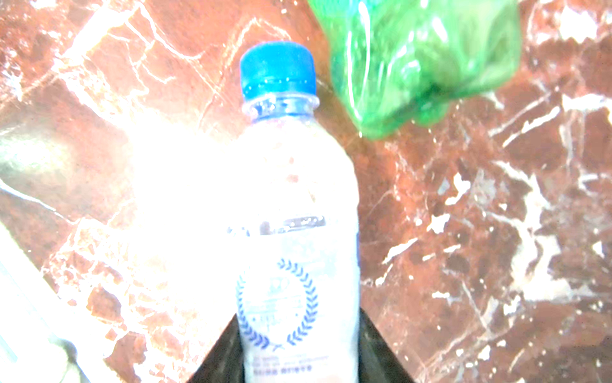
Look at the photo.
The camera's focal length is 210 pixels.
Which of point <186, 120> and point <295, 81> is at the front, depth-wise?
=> Point <295, 81>.
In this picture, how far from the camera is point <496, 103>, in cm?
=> Roughly 12.1 centimetres.
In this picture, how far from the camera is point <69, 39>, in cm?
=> Roughly 12.3 centimetres.
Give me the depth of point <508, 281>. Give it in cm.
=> Roughly 12.9 centimetres.
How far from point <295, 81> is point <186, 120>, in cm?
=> Roughly 7.5 centimetres.
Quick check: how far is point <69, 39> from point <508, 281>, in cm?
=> Roughly 28.9 centimetres.
